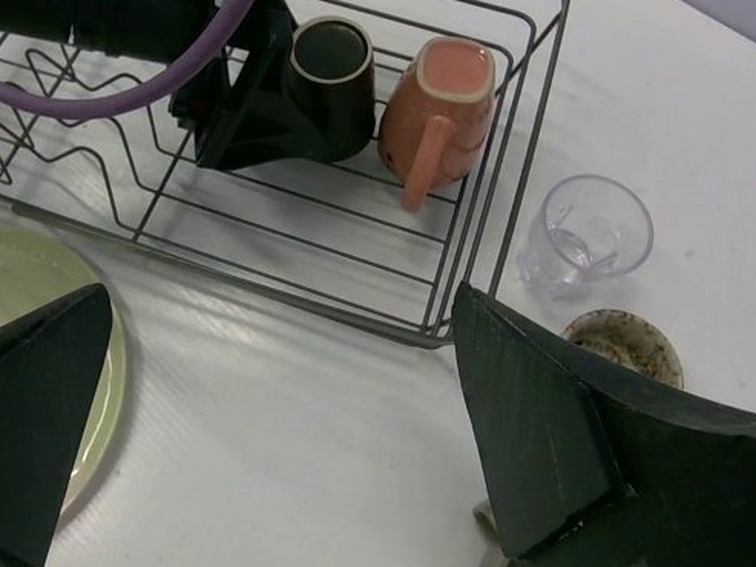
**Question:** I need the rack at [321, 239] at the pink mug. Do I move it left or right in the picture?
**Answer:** right

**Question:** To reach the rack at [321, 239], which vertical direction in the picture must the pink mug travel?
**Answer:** down

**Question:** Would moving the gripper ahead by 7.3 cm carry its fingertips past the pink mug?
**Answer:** no

